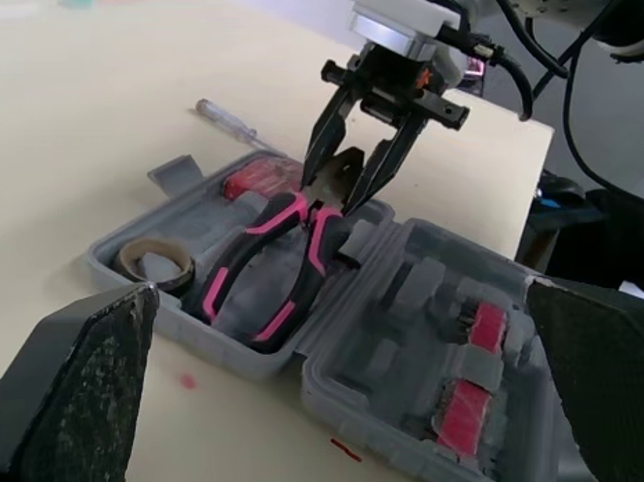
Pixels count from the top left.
Distance, the spot at pixel column 89, row 384 to the spot at pixel column 407, row 90?
(A) 27 cm (B) 16 cm

(A)

What is the distance between the camera and the spot at pixel column 89, row 384?
(A) 26 cm (B) 51 cm (C) 7 cm (D) 13 cm

(C)

The spot at pixel column 639, row 301 — depth?
(A) 14 cm (B) 23 cm (C) 8 cm

(C)

distance from camera to the spot at pixel column 407, row 90?
(A) 142 cm (B) 30 cm (C) 307 cm (D) 66 cm

(B)

What's the distance from my viewpoint to the spot at pixel column 58, row 387?
(A) 11 cm (B) 18 cm (C) 6 cm

(C)

Range to the spot at pixel column 53, row 295?
(A) 39 cm (B) 25 cm

(B)

Estimate the distance from the camera to the spot at pixel column 148, row 125.
(A) 43 cm (B) 62 cm

(A)

